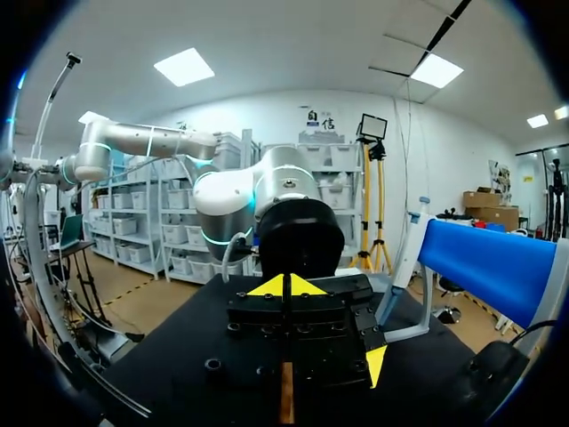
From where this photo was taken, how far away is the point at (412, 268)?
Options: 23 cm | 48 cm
23 cm
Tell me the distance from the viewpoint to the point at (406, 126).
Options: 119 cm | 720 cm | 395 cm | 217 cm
217 cm
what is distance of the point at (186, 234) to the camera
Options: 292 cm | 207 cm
207 cm
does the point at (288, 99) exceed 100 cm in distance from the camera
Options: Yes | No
Yes
